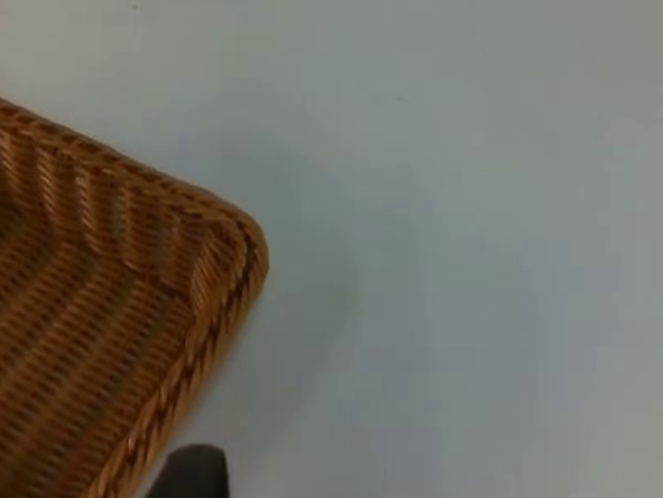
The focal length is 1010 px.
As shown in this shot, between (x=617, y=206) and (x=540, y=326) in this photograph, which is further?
(x=617, y=206)

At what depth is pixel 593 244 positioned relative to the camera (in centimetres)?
57.2

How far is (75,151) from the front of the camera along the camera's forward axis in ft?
1.633

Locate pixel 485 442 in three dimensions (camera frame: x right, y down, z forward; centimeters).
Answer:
(7.4, 9.3, 49.9)

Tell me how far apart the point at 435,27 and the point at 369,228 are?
16.9 cm

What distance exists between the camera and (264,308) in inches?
20.96

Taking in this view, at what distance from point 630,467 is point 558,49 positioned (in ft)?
0.924

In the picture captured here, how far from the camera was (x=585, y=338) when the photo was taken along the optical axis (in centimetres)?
53.7

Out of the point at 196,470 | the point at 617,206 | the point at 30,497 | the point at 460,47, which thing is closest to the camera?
the point at 196,470

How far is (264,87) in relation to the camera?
0.622 metres

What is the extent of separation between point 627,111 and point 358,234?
0.193m

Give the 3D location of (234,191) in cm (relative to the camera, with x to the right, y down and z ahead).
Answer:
(-5.5, -3.3, 57.5)

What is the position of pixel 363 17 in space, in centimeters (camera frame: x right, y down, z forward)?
(2.0, -15.1, 66.4)

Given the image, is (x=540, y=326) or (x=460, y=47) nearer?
(x=540, y=326)

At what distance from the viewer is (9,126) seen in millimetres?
506

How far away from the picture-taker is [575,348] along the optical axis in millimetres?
533

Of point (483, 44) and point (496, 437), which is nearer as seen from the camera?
point (496, 437)

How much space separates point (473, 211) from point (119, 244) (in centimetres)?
19.9

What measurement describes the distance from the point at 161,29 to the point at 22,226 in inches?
7.03

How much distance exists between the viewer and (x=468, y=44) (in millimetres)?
655

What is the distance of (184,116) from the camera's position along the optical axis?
605mm

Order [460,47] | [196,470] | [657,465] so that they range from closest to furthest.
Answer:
[196,470], [657,465], [460,47]

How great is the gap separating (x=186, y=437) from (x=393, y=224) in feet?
0.552
